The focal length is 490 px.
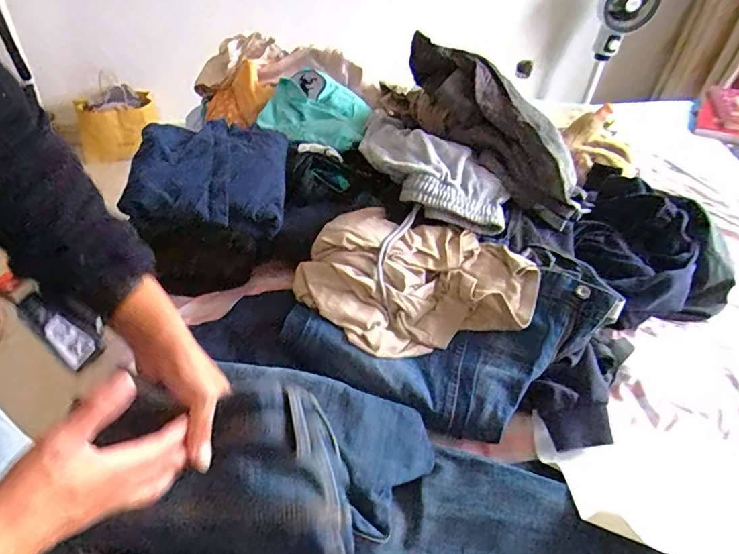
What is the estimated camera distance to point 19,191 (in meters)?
0.334

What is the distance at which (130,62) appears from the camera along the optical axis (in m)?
1.800

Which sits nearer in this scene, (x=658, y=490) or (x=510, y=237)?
(x=658, y=490)

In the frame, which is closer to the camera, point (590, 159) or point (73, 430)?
point (73, 430)

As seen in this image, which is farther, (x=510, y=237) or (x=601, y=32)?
(x=601, y=32)

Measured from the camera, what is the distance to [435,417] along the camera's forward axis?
0.604 m

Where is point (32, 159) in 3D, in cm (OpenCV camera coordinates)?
(-23.0, -8.0, 32.7)

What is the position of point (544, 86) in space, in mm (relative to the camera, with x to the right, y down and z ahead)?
(788, -858, 2253)

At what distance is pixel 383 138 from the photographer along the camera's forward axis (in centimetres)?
86.5

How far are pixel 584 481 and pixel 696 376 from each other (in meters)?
0.269

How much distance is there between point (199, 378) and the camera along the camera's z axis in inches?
15.01

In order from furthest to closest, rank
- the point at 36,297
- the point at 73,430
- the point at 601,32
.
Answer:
the point at 601,32 > the point at 36,297 > the point at 73,430

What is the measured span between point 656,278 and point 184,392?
68.1 centimetres

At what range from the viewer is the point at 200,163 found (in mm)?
701

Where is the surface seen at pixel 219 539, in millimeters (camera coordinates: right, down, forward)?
(-118, 206, 381)

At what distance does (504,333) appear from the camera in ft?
2.154

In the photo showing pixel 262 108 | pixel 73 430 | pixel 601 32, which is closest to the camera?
pixel 73 430

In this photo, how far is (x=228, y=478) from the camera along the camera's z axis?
385mm

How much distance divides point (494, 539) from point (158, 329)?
1.209 feet

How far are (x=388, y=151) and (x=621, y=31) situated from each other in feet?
5.865

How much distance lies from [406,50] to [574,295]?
0.526 metres

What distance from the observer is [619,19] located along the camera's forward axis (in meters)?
2.024

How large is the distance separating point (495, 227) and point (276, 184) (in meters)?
0.329
